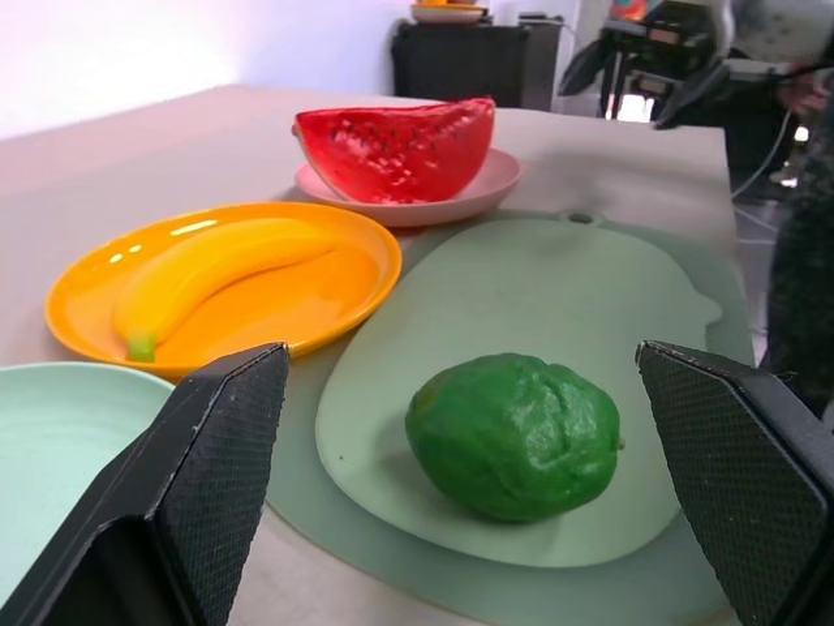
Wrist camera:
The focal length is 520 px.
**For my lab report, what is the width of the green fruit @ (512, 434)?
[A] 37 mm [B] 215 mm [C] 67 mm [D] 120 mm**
C

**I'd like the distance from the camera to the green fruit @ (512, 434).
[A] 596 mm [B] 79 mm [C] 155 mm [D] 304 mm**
C

